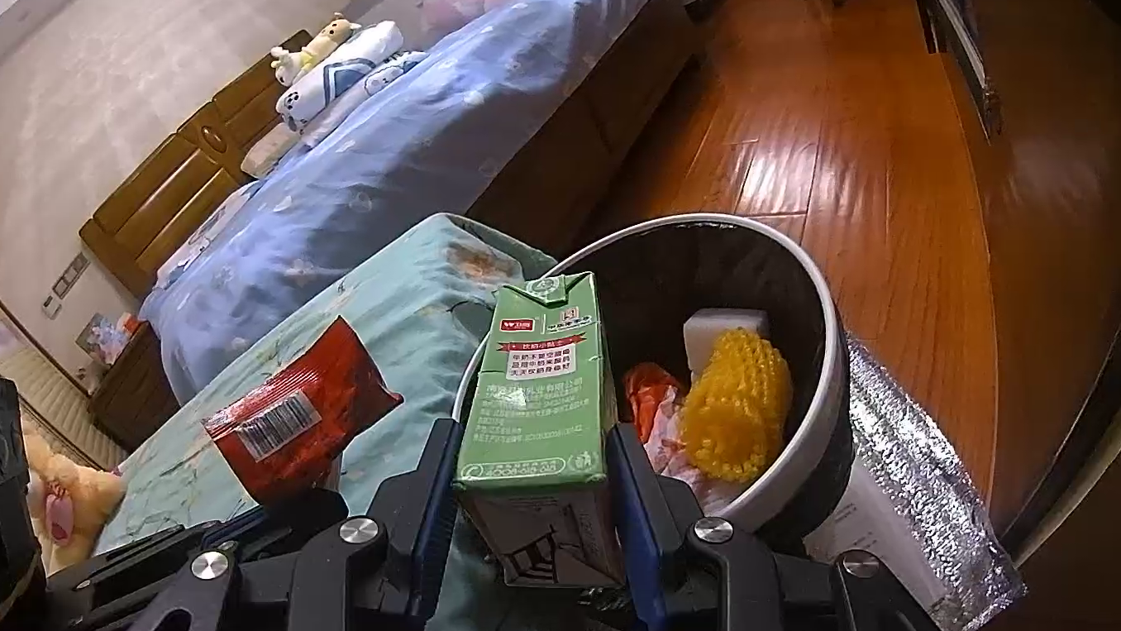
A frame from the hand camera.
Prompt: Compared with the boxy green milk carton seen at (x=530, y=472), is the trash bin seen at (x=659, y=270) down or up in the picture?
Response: up

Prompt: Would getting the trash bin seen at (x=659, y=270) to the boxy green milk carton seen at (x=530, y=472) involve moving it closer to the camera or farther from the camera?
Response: closer

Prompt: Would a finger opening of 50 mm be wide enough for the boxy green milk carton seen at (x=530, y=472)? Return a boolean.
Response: True

